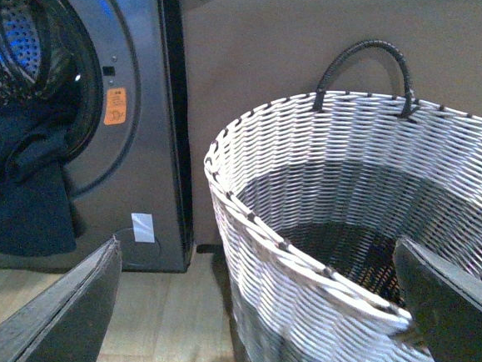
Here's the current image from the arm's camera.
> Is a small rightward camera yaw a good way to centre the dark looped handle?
Yes.
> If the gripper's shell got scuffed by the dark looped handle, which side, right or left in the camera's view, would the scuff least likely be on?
Left.
